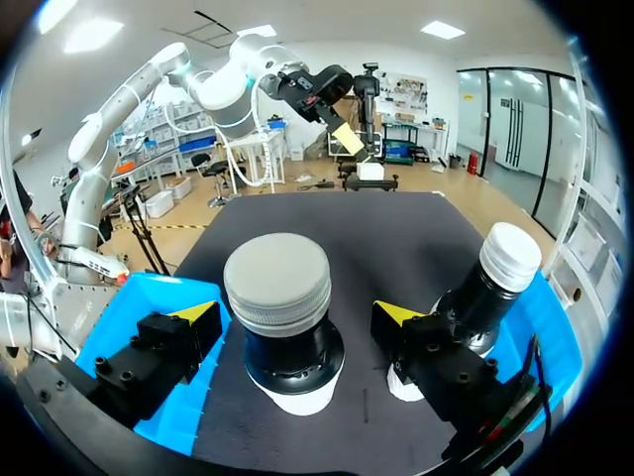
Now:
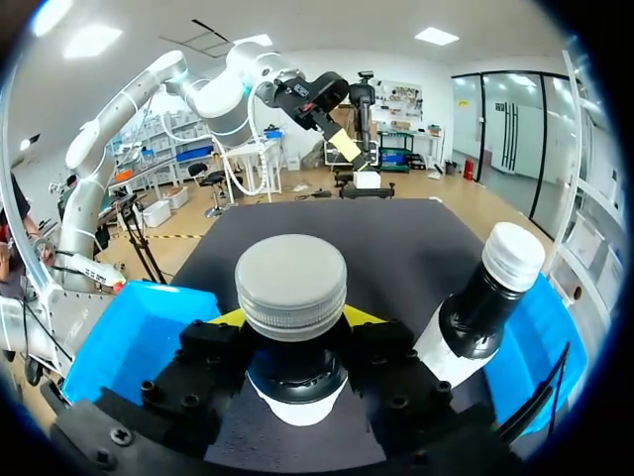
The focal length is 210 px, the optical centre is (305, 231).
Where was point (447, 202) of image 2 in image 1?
[449, 197]
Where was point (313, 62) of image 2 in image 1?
[317, 53]
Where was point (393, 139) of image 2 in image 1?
[397, 131]
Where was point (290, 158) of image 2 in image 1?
[294, 148]
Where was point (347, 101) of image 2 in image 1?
[351, 93]
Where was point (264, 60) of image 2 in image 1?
[267, 53]
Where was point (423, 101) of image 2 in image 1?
[428, 94]
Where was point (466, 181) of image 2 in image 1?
[469, 176]
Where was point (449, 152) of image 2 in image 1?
[453, 145]
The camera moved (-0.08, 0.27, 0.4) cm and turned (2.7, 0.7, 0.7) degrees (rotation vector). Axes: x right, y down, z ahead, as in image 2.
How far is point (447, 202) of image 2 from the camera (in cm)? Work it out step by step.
Same point in image 1: (449, 197)
Lens distortion: too large to triangulate
Estimated depth ≈ 230.3 cm
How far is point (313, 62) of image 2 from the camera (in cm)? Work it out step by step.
Same point in image 1: (317, 53)
Lens distortion: too large to triangulate
Estimated depth ≈ 305.8 cm
